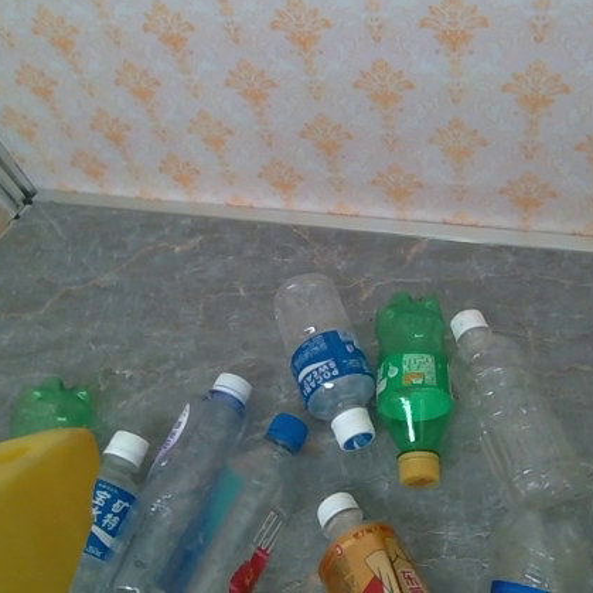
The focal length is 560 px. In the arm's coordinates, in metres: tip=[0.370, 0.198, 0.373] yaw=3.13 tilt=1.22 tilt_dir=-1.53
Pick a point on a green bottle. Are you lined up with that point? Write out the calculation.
Green bottle: pixel (412, 382)
Going straight down, the gripper lands: below the picture
Gap right in the picture ≈ -0.019 m
Gap up in the picture ≈ 0.183 m
Picture right, in the arm's axes = (cos(yaw), sin(yaw)) = (cos(3.13), sin(3.13)) = (-1.000, 0.012)
Picture up, in the arm's axes = (-sin(yaw), cos(yaw)) = (-0.012, -1.000)
Move = gap right × picture right + gap up × picture up = -0.019 × (-1.000, 0.012) + 0.183 × (-0.012, -1.000) = (0.017, -0.183) m
Goal = tip + move = (0.370, 0.198) + (0.017, -0.183) = (0.387, 0.015) m
Length of the move = √(0.017² + (-0.183)²) = 0.184 m
Lined up (within 0.02 m)? 0.184 ≥ 0.02, so no
